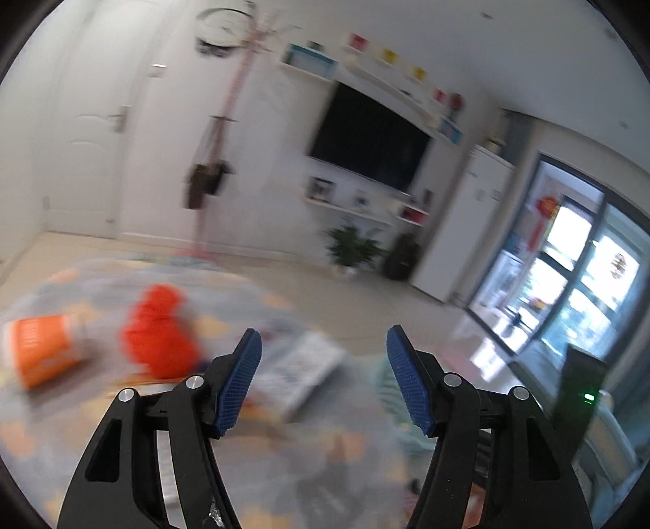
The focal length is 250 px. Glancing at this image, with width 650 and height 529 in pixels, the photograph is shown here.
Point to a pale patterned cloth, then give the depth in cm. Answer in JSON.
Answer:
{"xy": [251, 468], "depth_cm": 17.9}

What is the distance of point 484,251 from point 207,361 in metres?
2.83

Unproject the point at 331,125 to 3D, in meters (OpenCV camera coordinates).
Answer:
(0.050, -1.024, 1.564)

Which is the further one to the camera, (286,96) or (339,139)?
(339,139)

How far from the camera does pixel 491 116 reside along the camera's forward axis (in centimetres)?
197.7

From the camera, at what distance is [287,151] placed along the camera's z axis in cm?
162.1

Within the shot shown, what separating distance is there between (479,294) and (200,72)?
11.413 feet

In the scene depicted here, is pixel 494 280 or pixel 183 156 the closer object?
pixel 183 156

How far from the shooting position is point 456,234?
222.3 cm

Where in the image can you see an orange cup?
(38, 350)

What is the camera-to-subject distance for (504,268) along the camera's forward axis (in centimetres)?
271.3

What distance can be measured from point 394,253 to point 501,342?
170.7 centimetres

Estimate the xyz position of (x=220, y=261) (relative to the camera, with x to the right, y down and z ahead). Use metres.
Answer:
(-0.773, -0.063, 1.749)

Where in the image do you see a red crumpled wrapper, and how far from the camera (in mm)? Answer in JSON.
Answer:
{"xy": [158, 338], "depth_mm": 205}

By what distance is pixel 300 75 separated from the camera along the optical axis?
52.27 inches

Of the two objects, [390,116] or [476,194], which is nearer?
[390,116]

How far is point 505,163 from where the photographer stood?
5.866 feet

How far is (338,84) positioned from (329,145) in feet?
1.55

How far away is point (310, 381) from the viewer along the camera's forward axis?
27.3cm

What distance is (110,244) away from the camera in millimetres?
1335
